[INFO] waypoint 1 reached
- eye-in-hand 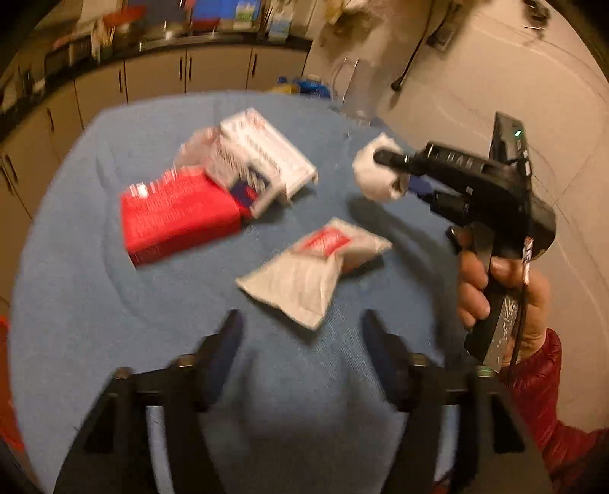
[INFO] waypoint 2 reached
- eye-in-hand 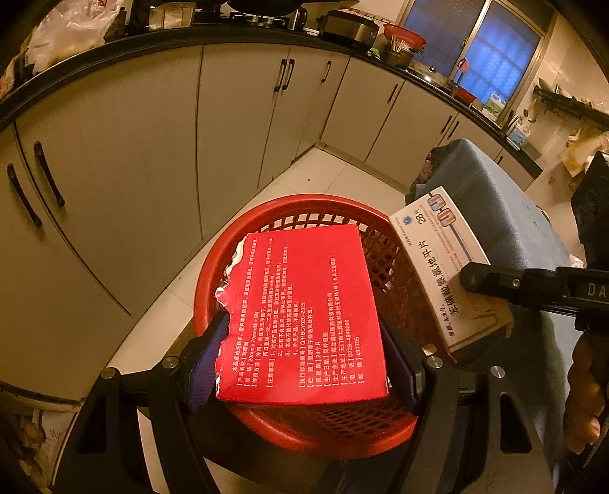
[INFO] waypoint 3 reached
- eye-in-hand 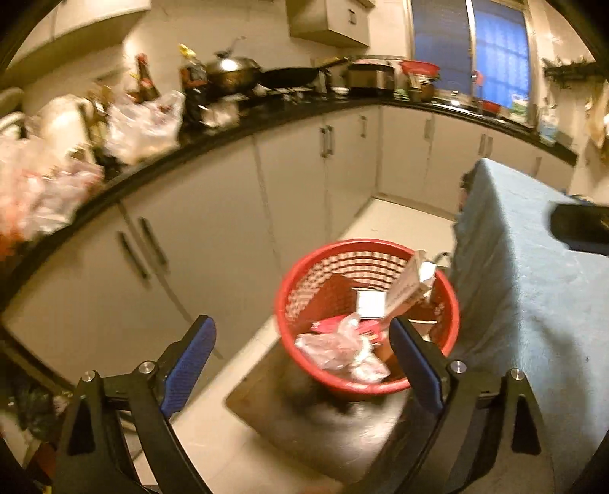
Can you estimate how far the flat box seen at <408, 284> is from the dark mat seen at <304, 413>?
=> It's about 243 mm.
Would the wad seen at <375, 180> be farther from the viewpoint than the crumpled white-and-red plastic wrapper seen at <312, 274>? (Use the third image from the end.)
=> Yes.
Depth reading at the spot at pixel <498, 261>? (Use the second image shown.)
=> 188 mm, roughly.
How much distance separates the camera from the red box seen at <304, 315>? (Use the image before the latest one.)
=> Close to 102 mm.
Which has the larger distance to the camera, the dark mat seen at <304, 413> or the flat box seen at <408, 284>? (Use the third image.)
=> It's the dark mat.
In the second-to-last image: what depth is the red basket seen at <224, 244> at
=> That's 152 mm.
